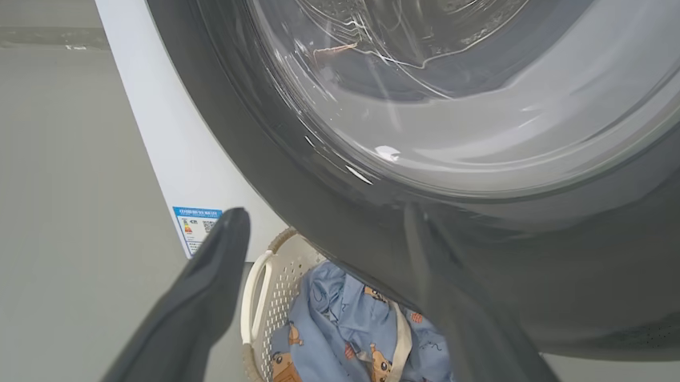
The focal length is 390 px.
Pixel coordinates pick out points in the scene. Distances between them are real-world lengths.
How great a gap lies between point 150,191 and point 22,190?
234 millimetres

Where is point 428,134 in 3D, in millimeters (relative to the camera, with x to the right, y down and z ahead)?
(97, -61, 428)

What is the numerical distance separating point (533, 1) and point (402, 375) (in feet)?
1.333

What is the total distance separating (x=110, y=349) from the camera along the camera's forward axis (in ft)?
1.662

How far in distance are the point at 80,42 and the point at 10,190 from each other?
55.4cm

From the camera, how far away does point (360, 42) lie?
0.386 metres

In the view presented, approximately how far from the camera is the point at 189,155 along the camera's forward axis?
1.461 ft

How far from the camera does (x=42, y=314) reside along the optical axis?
0.536 m

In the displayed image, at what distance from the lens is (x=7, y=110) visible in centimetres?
86.3

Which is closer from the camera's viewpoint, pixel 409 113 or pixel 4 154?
pixel 409 113

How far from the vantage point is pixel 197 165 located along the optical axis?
454 millimetres

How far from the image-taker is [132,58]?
36.4 cm

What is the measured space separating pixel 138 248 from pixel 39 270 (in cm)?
13.7

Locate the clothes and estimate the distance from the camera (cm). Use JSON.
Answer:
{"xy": [340, 337], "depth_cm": 47.5}

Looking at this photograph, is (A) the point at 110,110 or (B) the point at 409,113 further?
(A) the point at 110,110

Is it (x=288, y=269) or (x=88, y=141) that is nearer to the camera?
(x=288, y=269)

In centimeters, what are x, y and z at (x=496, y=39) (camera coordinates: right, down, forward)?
(15.5, -14.8, 37.5)

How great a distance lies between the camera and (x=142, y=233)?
63.4cm

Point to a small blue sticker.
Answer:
[197,227]
